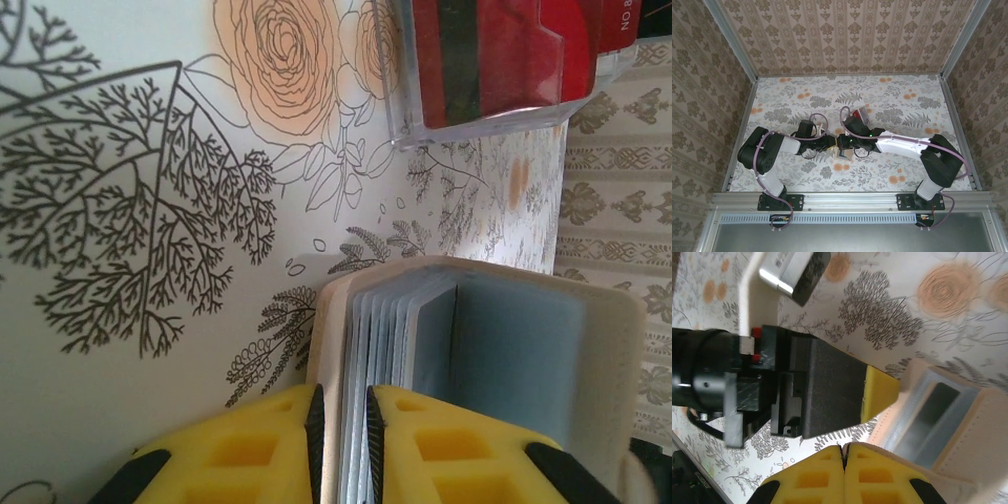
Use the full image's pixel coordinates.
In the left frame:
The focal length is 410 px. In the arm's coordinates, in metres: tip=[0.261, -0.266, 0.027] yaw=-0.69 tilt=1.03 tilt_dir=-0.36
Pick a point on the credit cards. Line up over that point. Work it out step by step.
Credit cards: at (483, 52)
Where the gripper would land: (295, 385)
Offset right in the picture: about 0.054 m
Offset up in the picture: about 0.085 m
Picture right, in the arm's axes = (cos(yaw), sin(yaw)) = (cos(-0.69), sin(-0.69)) = (0.771, -0.637)
Picture up, in the arm's axes = (-sin(yaw), cos(yaw)) = (0.637, 0.771)
Move = offset right * picture right + offset up * picture up = 0.054 * (0.771, -0.637) + 0.085 * (0.637, 0.771) = (0.096, 0.031) m
New position = tip + move = (0.261, -0.266) + (0.096, 0.031) = (0.357, -0.235) m
Distance to move = sqrt(0.096^2 + 0.031^2) = 0.101 m
Lined up to begin with (within 0.02 m)? 0.101 >= 0.02, so no
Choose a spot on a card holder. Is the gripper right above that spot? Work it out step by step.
Card holder: at (524, 356)
Where the gripper would land: (295, 385)
Offset right in the picture: about 0.054 m
Offset up in the picture: about -0.003 m
Picture right, in the arm's axes = (cos(yaw), sin(yaw)) = (cos(-0.69), sin(-0.69)) = (0.771, -0.637)
Picture up, in the arm's axes = (-sin(yaw), cos(yaw)) = (0.637, 0.771)
Move = offset right * picture right + offset up * picture up = 0.054 * (0.771, -0.637) + (-0.003) * (0.637, 0.771) = (0.040, -0.037) m
New position = tip + move = (0.261, -0.266) + (0.040, -0.037) = (0.301, -0.303) m
Distance to move = sqrt(0.040^2 + (-0.037)^2) = 0.054 m
Lined up (within 0.02 m)? 0.054 >= 0.02, so no
